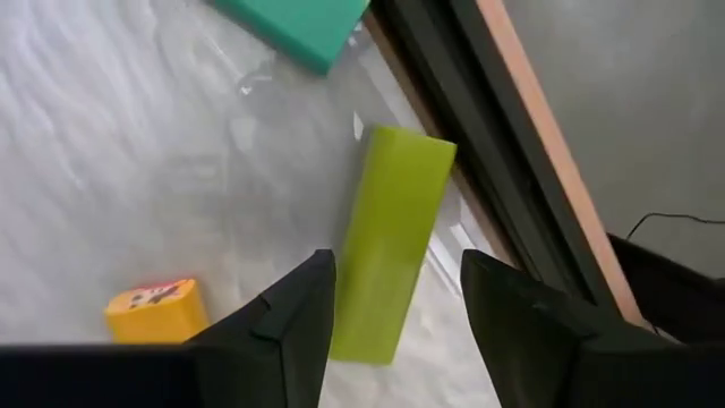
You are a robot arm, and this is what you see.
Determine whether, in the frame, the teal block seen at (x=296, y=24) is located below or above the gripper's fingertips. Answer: above
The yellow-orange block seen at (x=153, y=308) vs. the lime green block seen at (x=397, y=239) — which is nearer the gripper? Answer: lime green block
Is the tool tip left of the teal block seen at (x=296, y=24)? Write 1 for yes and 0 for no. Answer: 0
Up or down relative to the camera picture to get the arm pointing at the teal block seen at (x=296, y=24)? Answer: up
